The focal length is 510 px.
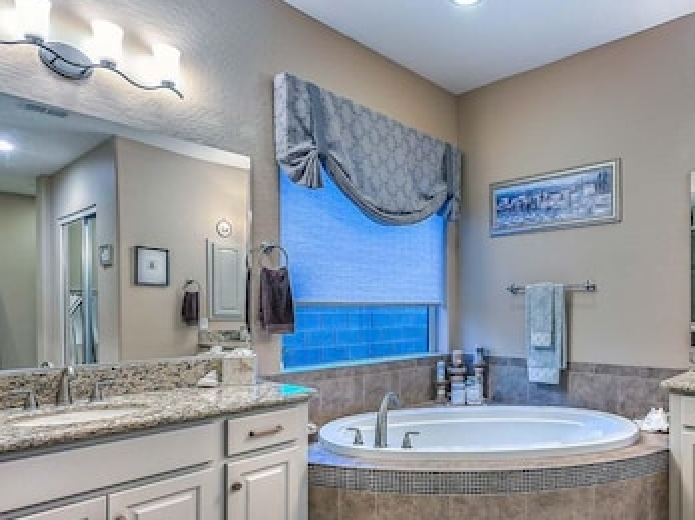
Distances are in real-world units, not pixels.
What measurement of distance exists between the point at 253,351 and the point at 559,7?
2.44 metres

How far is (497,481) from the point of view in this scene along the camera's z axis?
194cm

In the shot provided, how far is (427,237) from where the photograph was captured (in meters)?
3.67

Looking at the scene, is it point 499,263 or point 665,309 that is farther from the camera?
point 499,263

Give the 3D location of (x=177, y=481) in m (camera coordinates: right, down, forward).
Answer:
(-0.55, 0.76, 1.81)

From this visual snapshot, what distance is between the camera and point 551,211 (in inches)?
126

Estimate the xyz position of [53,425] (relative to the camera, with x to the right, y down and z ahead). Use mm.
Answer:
(-886, 532, 1772)

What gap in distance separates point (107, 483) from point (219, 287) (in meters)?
1.05

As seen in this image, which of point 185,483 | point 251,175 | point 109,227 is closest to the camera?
point 185,483

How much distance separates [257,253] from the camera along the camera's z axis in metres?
2.74

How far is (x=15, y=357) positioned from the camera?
6.93 feet

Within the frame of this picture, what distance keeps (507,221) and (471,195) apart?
1.26ft

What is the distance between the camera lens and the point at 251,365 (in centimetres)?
246

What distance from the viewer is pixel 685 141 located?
2623 mm

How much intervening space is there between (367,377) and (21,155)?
193 cm

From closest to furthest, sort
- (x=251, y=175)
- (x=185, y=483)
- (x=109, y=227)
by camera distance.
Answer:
(x=185, y=483)
(x=109, y=227)
(x=251, y=175)

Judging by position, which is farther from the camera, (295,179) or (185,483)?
(295,179)

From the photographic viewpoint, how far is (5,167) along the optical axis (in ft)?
7.23

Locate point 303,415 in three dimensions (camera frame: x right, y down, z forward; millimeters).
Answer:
(-164, 670, 2194)

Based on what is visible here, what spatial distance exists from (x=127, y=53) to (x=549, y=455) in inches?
98.7

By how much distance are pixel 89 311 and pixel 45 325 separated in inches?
5.9

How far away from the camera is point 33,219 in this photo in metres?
2.21
